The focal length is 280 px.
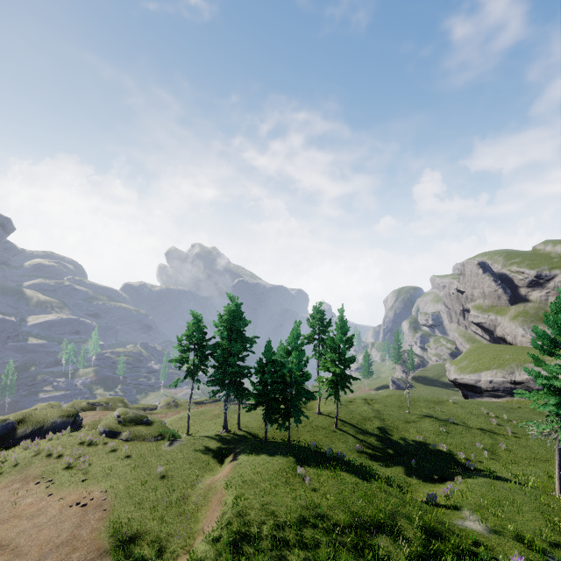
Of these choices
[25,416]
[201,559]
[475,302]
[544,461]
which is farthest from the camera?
[475,302]

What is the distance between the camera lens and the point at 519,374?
45.3 meters

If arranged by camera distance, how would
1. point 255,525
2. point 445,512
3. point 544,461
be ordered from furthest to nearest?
1. point 544,461
2. point 445,512
3. point 255,525

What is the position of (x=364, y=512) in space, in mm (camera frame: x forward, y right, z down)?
(15594, 4654, 12889)

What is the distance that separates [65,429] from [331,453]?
87.6 feet

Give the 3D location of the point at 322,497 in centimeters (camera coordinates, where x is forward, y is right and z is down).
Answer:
(1620, 241, 1253)

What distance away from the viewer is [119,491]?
61.9 feet

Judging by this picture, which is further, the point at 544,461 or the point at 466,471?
the point at 544,461

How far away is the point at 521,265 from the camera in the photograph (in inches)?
2611

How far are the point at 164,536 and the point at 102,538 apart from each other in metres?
3.25

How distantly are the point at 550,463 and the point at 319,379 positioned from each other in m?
22.3

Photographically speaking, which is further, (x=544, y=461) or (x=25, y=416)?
(x=25, y=416)

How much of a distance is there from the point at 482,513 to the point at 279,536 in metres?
12.6

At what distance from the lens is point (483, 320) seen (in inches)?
2640

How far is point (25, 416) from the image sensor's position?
29016 millimetres

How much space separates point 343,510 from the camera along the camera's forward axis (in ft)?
51.1

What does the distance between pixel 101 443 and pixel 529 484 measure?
3378cm

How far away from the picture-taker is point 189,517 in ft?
55.7

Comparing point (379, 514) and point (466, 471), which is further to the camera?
point (466, 471)

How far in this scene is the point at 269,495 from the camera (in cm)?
1662

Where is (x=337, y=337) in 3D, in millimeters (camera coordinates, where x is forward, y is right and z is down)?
(29781, 6003, 6096)

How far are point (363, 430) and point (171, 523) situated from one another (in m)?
21.3

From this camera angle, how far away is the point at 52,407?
51.3 m
